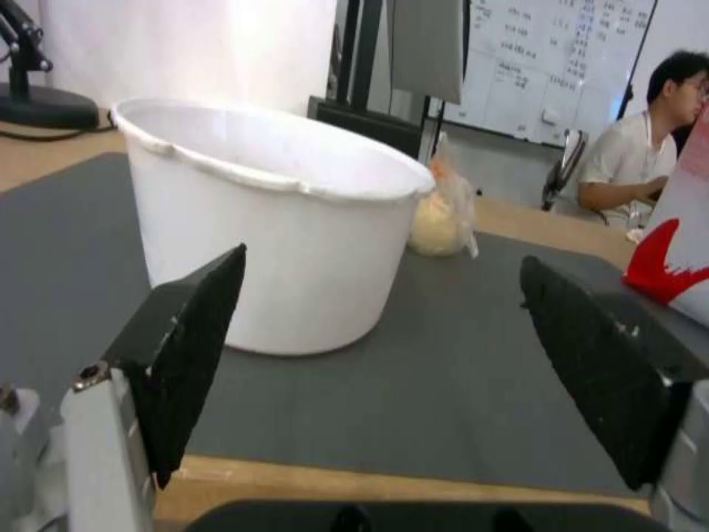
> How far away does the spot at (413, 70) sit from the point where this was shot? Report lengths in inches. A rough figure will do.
Depth: 74 inches.
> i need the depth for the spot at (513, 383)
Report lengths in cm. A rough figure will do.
About 27 centimeters.
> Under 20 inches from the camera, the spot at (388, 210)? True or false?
True.
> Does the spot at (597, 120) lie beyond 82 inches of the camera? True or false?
True.
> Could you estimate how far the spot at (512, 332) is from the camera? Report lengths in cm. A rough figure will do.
Roughly 34 centimeters.
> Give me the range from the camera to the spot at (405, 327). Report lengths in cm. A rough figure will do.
Estimated at 31 centimeters.
